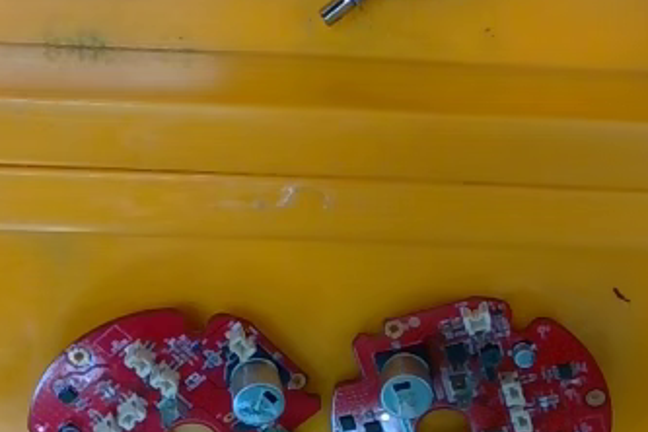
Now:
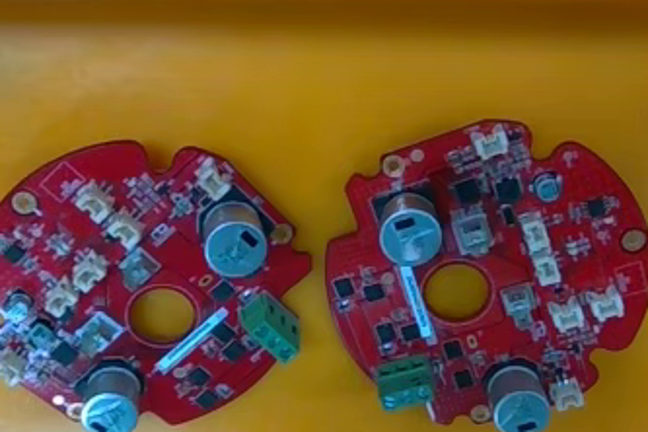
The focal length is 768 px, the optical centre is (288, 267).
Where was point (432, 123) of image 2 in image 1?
[428, 292]
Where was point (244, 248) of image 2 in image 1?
[265, 403]
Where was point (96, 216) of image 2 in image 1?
[140, 373]
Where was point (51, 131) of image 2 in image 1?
[102, 290]
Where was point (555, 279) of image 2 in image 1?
[528, 428]
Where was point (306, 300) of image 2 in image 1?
[314, 431]
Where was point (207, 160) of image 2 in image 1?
[236, 325]
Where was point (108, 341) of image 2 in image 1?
out of view
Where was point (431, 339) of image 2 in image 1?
out of view
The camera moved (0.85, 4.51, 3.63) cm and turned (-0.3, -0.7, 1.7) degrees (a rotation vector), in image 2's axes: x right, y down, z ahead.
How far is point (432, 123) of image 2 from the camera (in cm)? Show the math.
Same point in image 1: (428, 292)
Lens distortion: small
Corrected for the turn = (428, 292) rotated by (0.3, 0.7, -1.7) degrees = (438, 284)
Parallax in y = 284 − 123 = 161 px
Pixels from centre = 284 − 267 = 17 px
Depth = (focal length × move down − pixels from centre × move ahead) ÷ parallax = (768 × 4.51 − 17 × 3.63) ÷ 161 = (3463.68 − 61.71) ÷ 161 = 3401.97 ÷ 161 = 21.1 cm
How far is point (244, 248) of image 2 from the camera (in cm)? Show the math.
Same point in image 1: (265, 403)
Lens distortion: small
Corrected for the turn = (265, 403) rotated by (0.3, 0.7, -1.7) degrees = (278, 399)
Parallax in y = 399 − 248 = 151 px
Pixels from centre = 399 − 267 = 132 px
Depth = (focal length × move down − pixels from centre × move ahead) ÷ parallax = (768 × 4.51 − 132 × 3.63) ÷ 151 = (3463.68 − 479.16) ÷ 151 = 2984.52 ÷ 151 = 19.8 cm
